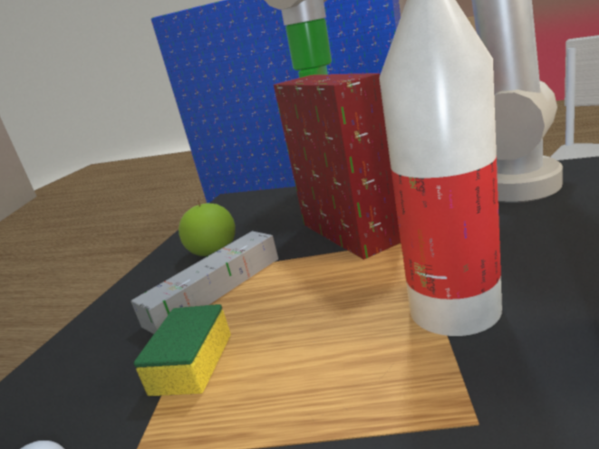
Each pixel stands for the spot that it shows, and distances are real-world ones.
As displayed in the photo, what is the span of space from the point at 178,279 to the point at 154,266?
0.537ft

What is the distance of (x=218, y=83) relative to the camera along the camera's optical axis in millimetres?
1780

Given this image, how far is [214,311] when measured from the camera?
0.469 m

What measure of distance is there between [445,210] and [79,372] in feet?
1.339

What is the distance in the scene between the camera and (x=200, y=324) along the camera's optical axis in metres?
0.452

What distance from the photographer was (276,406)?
1.269 feet

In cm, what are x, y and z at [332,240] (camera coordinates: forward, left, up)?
(65.5, -4.6, -2.3)

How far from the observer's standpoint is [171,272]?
678 millimetres

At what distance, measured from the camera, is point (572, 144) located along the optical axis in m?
1.768

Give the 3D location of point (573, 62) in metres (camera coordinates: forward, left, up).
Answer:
(1.651, -0.992, 0.590)

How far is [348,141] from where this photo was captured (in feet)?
1.744

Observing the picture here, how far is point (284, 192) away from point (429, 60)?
59.5 centimetres

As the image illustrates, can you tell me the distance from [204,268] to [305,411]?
25.5 centimetres

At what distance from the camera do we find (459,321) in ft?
1.352

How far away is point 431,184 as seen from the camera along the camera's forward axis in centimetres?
36.6

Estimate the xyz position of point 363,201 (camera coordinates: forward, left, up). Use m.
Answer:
(0.563, -0.079, 0.028)
